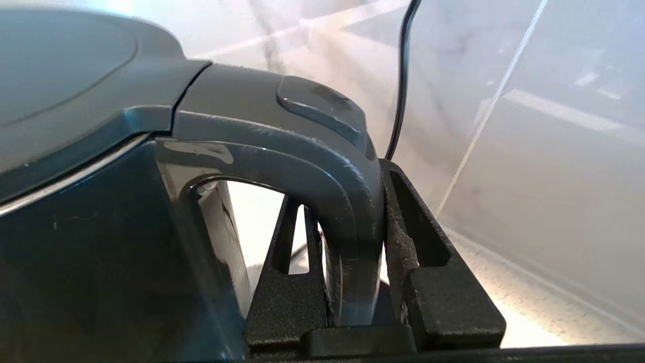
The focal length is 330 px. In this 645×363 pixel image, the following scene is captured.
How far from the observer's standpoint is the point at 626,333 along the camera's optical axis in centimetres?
27.8

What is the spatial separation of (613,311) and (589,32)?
0.228 m

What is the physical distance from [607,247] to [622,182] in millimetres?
57

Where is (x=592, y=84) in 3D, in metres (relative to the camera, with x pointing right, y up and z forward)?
(0.172, 0.064, 0.208)

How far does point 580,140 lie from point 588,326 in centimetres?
17.5

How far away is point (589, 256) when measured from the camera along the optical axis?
0.262m

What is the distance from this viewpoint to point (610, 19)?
189mm

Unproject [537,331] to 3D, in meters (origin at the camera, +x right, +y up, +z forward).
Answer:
(0.198, -0.136, 0.300)

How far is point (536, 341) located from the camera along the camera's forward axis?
11.86 inches

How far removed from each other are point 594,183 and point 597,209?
0.021m

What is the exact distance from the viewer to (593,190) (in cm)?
23.9

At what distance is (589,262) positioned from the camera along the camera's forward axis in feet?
0.867

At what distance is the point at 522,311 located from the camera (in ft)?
1.004

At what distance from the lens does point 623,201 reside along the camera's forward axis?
9.04 inches

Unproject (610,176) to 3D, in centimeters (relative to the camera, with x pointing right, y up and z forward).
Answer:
(20.1, 0.6, 22.7)

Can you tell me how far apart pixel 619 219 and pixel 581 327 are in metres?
0.115

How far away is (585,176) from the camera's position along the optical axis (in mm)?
238
